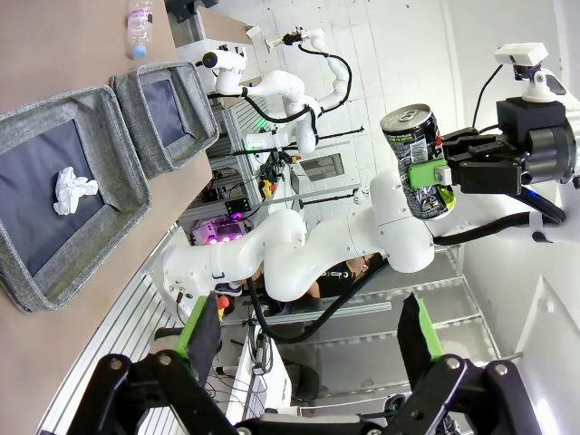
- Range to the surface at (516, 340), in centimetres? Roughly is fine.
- Roughly 246 centimetres.
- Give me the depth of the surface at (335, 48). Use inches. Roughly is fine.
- Roughly 113 inches from the viewpoint.
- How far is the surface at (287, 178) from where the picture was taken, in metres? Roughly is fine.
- I'd estimate 2.65 metres.
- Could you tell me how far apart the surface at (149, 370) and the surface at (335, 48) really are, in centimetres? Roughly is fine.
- Around 330 centimetres, point to point.
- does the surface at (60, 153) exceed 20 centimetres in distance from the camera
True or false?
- True.
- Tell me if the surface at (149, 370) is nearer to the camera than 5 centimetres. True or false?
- False.
